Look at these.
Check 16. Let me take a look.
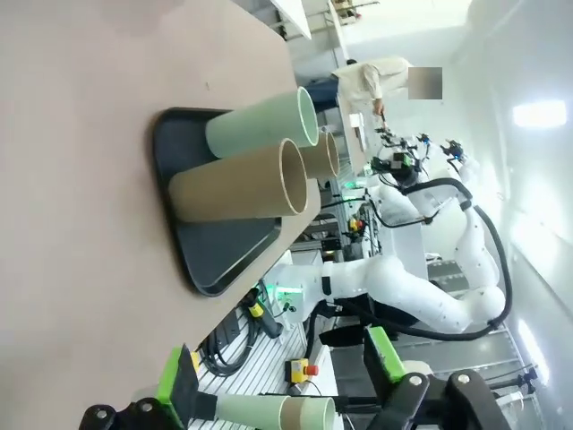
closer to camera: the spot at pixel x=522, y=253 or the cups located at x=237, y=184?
the cups located at x=237, y=184
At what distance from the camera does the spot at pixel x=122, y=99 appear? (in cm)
32 centimetres
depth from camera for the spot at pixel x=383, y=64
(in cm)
222 centimetres
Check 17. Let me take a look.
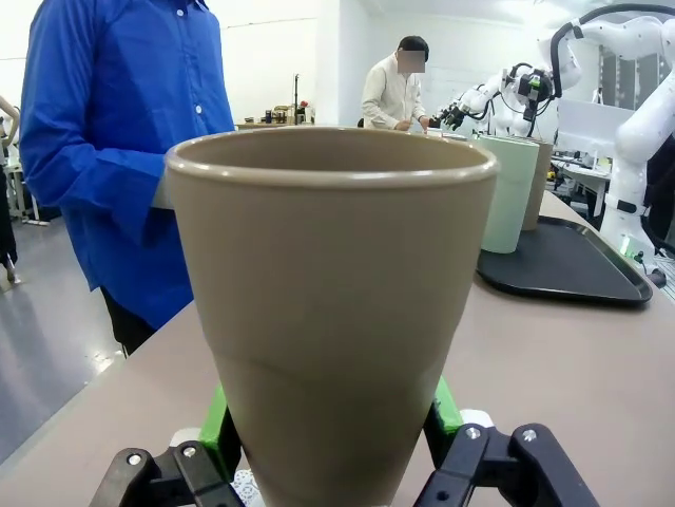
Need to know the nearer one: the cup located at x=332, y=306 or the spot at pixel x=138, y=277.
the cup located at x=332, y=306
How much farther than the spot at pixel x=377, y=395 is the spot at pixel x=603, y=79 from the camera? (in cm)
403 centimetres
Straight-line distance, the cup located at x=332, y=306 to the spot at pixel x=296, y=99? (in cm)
450 centimetres
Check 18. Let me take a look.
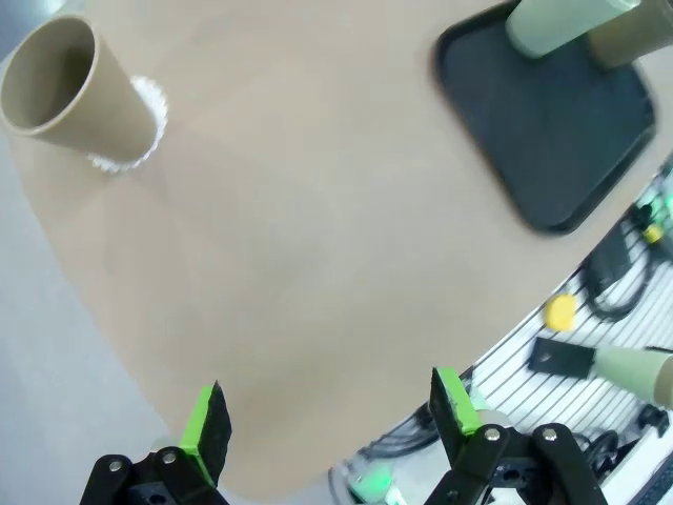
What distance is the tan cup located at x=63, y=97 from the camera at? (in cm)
24 centimetres
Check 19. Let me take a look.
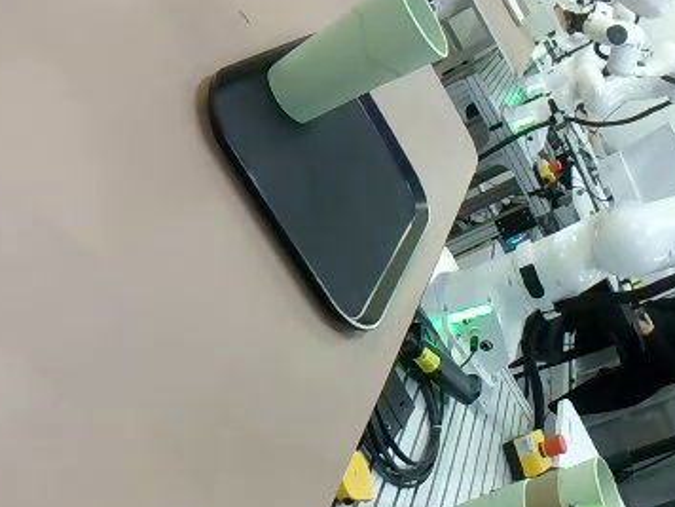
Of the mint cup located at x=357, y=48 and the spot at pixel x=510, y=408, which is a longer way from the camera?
the spot at pixel x=510, y=408
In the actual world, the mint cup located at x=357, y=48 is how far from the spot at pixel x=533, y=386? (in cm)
95 centimetres
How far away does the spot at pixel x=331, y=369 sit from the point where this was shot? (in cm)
54 centimetres
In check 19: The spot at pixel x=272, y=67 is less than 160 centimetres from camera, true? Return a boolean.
true
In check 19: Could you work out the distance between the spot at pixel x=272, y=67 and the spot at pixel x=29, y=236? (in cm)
36 centimetres
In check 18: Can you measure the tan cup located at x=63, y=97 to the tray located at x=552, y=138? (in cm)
50 centimetres
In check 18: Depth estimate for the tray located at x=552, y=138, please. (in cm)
38 centimetres
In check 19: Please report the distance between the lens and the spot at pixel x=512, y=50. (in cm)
245 centimetres
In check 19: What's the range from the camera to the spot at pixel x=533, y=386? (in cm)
133 centimetres
